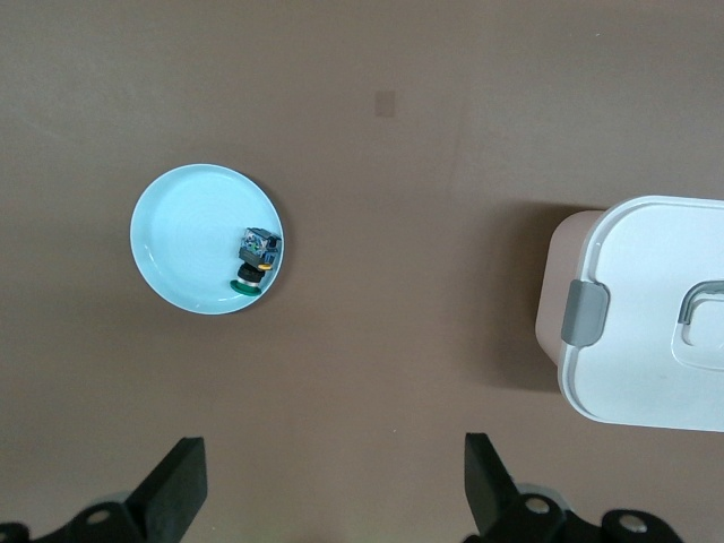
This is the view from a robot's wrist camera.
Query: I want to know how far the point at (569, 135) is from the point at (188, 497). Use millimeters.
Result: 557
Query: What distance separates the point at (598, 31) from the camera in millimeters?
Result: 509
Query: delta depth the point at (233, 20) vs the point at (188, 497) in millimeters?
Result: 360
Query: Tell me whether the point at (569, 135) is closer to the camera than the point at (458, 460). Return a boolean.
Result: true
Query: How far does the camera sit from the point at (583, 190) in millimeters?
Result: 549
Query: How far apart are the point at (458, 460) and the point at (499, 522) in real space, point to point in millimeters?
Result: 580
